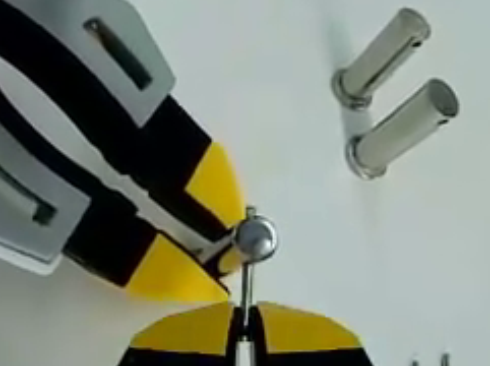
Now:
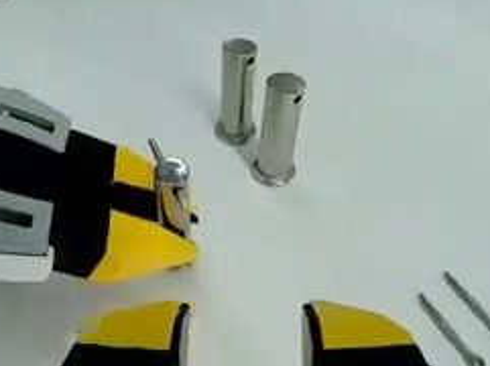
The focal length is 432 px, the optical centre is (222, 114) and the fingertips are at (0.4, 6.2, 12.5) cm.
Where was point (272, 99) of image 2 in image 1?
[419, 102]
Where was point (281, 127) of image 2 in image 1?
[408, 132]
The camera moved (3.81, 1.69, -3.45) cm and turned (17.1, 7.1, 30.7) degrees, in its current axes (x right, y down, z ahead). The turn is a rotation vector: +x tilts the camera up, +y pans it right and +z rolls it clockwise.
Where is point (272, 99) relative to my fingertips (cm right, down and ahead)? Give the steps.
Same point in image 1: (419, 102)
Lens distortion: too large to triangulate
Depth by eye ≈ 21.4 cm
Right of the camera = (x - centre x) * depth / focal length = (272 - 222) * 21.4 / 432 = 2.5 cm
Down from the camera = (y - centre y) * depth / focal length = (99 - 114) * 21.4 / 432 = -0.7 cm
Offset = (right, down, depth) - fingertips = (2.5, -0.7, 21.4) - (0.4, 6.2, 12.5) = (2.1, -6.9, 8.9) cm
Between the fingers? no
